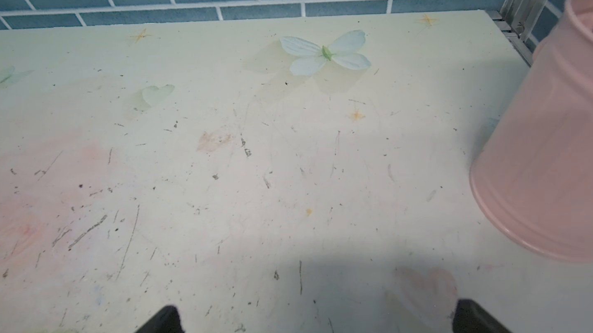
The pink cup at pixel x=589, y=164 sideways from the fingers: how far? 126 mm to the right
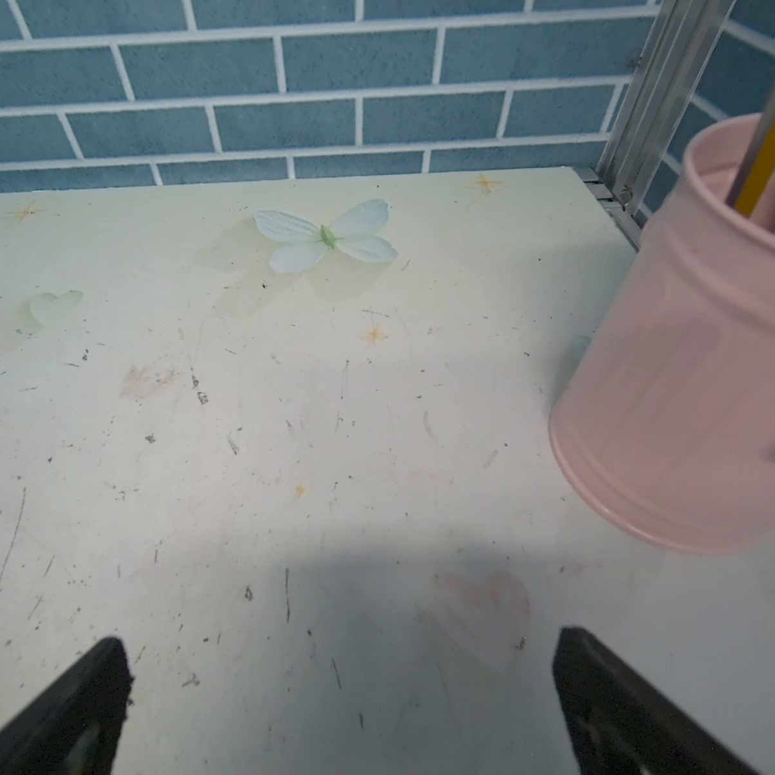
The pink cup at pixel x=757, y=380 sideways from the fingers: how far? 115 mm to the right
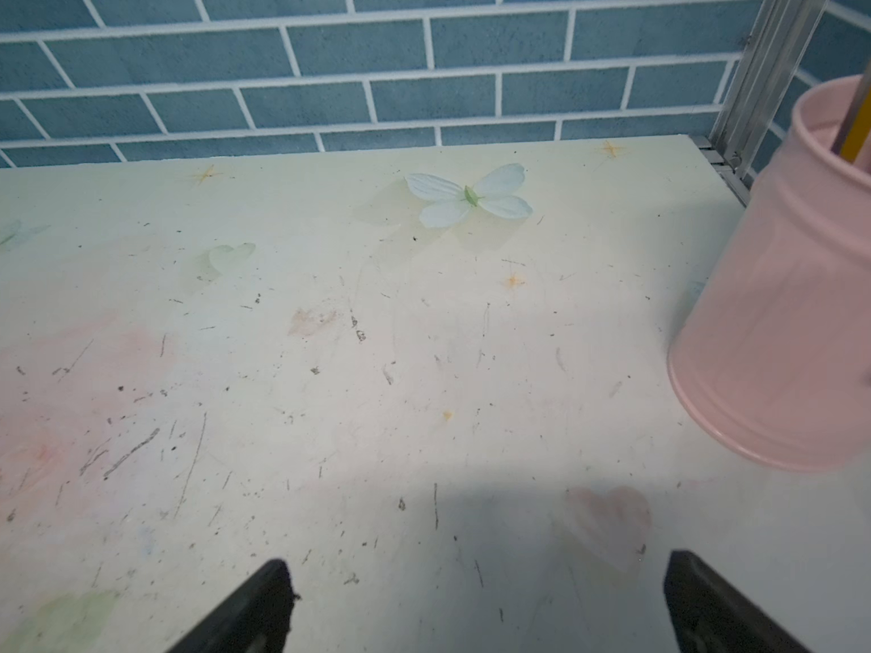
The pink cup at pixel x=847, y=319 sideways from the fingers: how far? 117 mm to the right
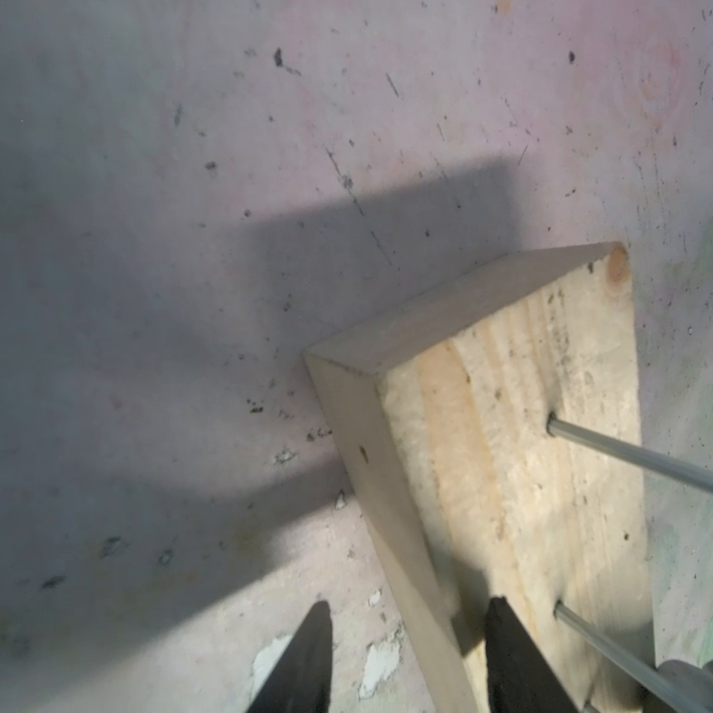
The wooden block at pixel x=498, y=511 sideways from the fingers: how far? 21 mm to the right
